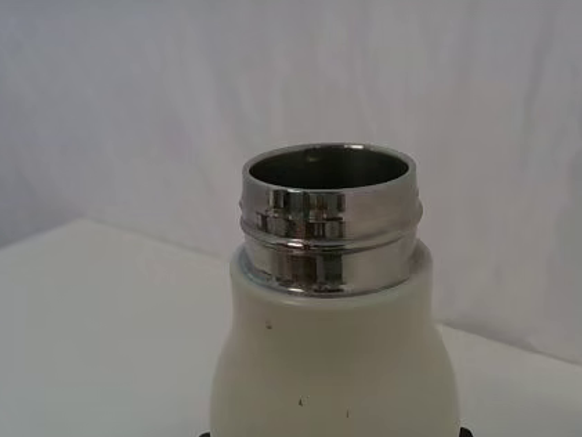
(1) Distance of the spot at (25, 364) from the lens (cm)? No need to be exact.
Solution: around 44 centimeters
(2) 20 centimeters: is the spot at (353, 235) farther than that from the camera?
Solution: no
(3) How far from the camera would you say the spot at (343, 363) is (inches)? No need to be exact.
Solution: around 5 inches
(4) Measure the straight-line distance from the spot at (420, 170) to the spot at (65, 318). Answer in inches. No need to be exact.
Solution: around 14 inches
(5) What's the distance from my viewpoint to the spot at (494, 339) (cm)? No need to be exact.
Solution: around 44 centimeters
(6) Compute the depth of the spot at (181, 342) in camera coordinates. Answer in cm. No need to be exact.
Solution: around 46 centimeters
